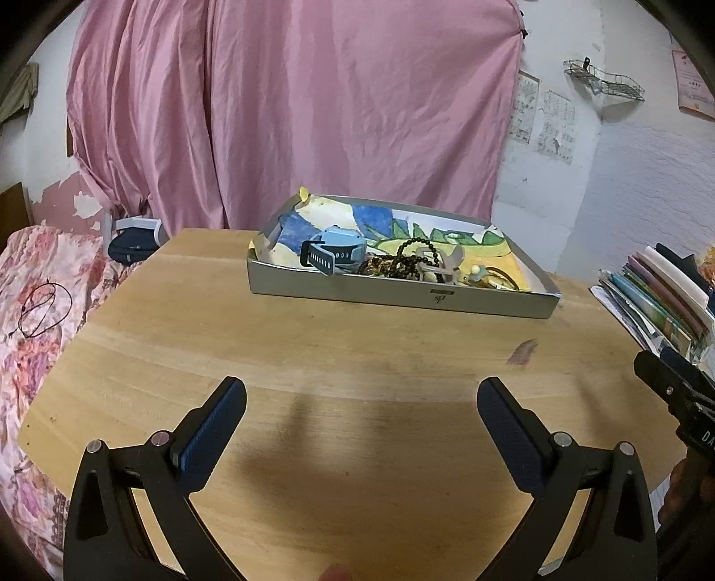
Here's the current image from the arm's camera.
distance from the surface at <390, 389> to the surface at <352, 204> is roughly 34.6 cm
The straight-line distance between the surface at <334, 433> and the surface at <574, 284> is 48.2 cm.
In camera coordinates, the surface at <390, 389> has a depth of 18.7 cm.
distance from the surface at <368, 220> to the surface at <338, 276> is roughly 23.0 cm
